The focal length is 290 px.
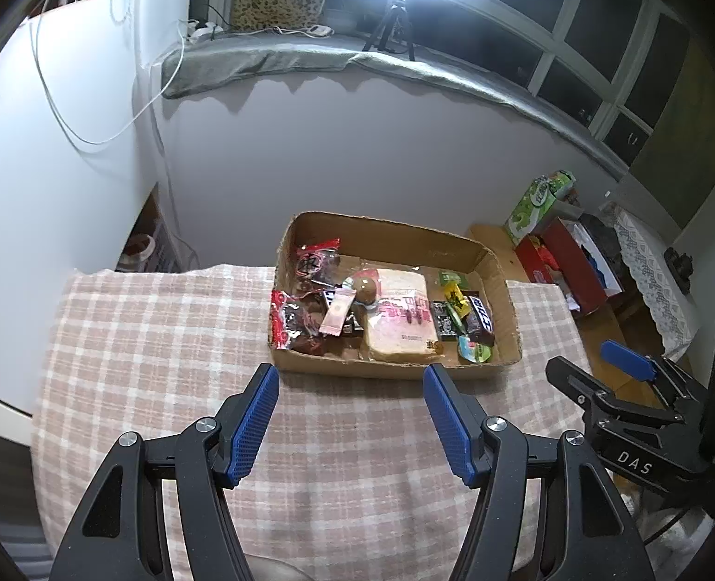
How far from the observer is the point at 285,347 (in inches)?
8.59

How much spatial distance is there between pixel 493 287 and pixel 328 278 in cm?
20.8

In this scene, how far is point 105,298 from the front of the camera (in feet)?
0.846

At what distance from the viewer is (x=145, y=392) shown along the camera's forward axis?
22.0 cm

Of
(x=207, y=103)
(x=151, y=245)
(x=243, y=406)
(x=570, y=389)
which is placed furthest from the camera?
(x=151, y=245)

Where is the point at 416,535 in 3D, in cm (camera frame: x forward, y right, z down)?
(19.7, 5.9, 23.7)

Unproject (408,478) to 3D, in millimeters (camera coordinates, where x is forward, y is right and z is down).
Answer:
(233, 51, 184)

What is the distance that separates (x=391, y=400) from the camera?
0.279 metres

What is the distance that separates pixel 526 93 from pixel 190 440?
5.603 ft

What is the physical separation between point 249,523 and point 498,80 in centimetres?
151.5

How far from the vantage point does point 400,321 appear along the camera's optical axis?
0.934 feet

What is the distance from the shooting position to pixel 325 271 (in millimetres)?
303

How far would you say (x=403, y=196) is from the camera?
0.779 metres

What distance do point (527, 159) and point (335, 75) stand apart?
598mm

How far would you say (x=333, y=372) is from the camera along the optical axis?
0.261 m

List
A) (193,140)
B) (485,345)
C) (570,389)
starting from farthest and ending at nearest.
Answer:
(193,140) → (485,345) → (570,389)

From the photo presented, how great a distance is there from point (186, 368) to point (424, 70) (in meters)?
0.686

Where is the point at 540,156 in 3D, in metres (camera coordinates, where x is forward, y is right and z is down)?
(0.672, 0.563, -0.411)

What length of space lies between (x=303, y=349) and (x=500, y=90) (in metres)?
0.916

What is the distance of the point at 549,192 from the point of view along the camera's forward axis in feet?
2.307

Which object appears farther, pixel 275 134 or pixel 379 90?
pixel 275 134

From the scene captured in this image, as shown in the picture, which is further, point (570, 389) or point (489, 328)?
point (489, 328)

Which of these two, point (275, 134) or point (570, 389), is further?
point (275, 134)
